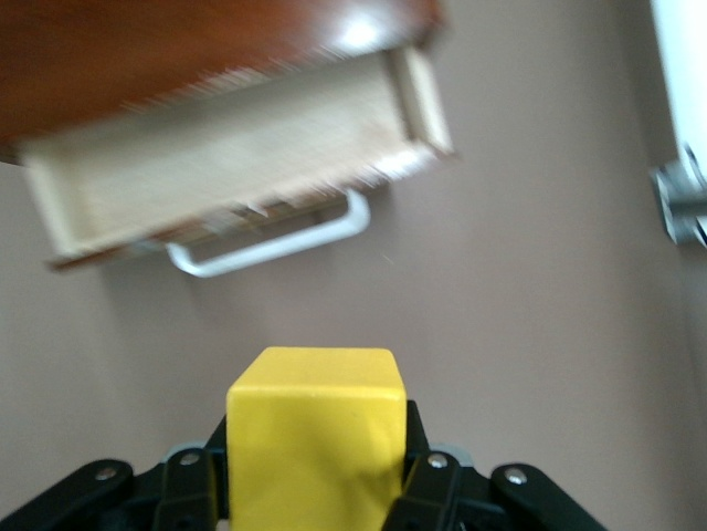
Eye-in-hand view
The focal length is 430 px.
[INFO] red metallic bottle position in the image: not in this picture
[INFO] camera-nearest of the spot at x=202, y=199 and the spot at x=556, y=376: spot at x=202, y=199
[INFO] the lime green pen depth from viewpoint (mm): can't see any lime green pen
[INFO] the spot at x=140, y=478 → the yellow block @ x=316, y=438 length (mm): 48
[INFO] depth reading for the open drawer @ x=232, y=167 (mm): 391
